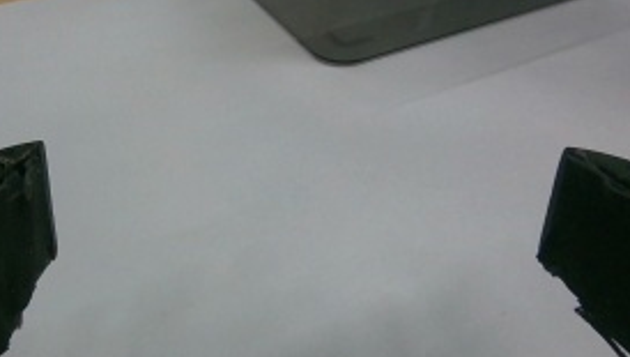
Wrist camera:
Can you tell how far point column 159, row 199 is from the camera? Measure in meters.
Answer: approximately 0.207 meters
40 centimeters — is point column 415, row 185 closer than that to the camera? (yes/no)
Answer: yes
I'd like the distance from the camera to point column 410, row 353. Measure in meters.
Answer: approximately 0.168 meters
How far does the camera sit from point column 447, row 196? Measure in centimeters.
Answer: approximately 21.7 centimeters
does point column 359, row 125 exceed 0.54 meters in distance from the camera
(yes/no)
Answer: no
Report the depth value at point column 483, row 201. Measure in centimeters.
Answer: approximately 21.6 centimeters
